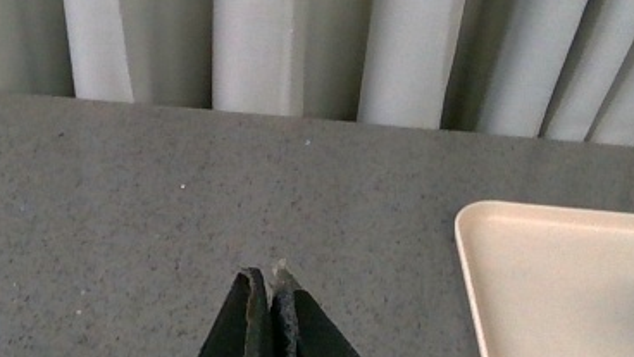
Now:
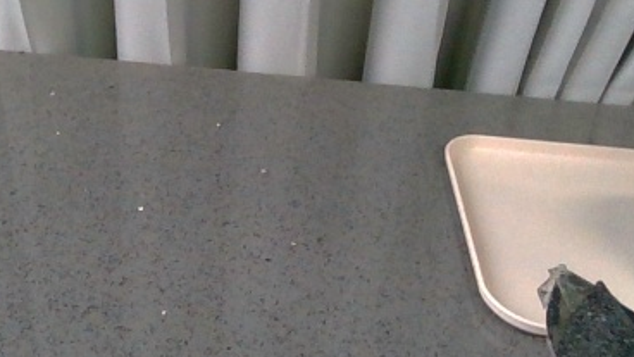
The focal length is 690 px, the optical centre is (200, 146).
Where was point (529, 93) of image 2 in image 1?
[554, 135]
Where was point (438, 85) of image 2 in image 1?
[446, 125]
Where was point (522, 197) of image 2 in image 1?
[550, 285]
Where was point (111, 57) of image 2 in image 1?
[65, 94]
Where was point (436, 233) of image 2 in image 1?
[444, 344]
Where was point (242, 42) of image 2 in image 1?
[216, 76]
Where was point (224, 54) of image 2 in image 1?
[197, 87]
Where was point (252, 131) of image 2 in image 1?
[223, 195]
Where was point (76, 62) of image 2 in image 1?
[23, 102]
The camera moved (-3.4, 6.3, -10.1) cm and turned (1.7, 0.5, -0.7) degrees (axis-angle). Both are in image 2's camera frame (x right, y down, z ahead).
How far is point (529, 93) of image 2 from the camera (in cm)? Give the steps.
In image 1: (554, 135)
Lens distortion: small
Without the rotation = (554, 135) rotated by (-1.7, -0.5, 0.7) degrees = (546, 160)
Parallax in y = 160 - 93 = 67 px
Pixels from centre = 160 - 146 = 14 px
Depth = (focal length · move down - pixels from centre · move ahead) / parallax = (690 · 6.3 - 14 · (-10.1)) / 67 = (4347 - (-141.4)) / 67 = 4488.4 / 67 = 67.0 cm
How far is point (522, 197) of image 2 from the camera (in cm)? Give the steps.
In image 1: (550, 285)
Lens distortion: small
Without the rotation = (550, 285) rotated by (-1.7, -0.5, 0.7) degrees = (543, 310)
Parallax in y = 310 - 197 = 113 px
Pixels from centre = 310 - 146 = 164 px
Depth = (focal length · move down - pixels from centre · move ahead) / parallax = (690 · 6.3 - 164 · (-10.1)) / 113 = (4347 - (-1656.4)) / 113 = 6003.4 / 113 = 53.1 cm
